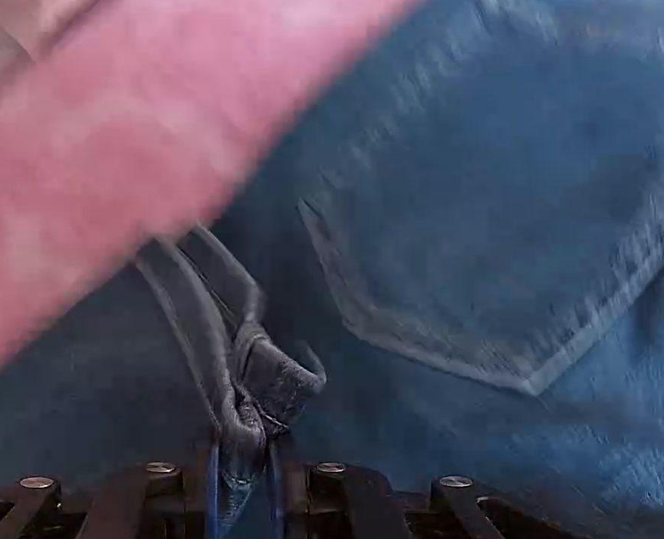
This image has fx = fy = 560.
1. What's the distance from my viewpoint to point 336,15?
(A) 31.3 cm (B) 111.8 cm (C) 59.2 cm (D) 211.3 cm
(A) 31.3 cm
2. Measure point 167,26 to point 51,48, straight line.
(A) 33.6 cm (B) 17.7 cm (C) 4.9 cm (D) 9.3 cm
(B) 17.7 cm
3. Point 51,48 is how far from the camera?
(A) 48.3 cm (B) 9.3 cm (C) 16.1 cm (D) 27.9 cm
(A) 48.3 cm
4. Checking: how far is point 204,35 from my camera right now?
(A) 18.2 cm (B) 36.2 cm (C) 9.2 cm (D) 71.9 cm
(B) 36.2 cm
5. Next: point 167,26 or point 194,138, which is closer to the camera?
(A) point 167,26 (B) point 194,138
(B) point 194,138
6. How far back from the lens is point 85,1?
(A) 49.2 cm (B) 107.2 cm
(A) 49.2 cm
7. Distance, point 85,1 to point 285,37?
(A) 59.6 cm (B) 30.5 cm (C) 8.0 cm (D) 15.6 cm
(B) 30.5 cm
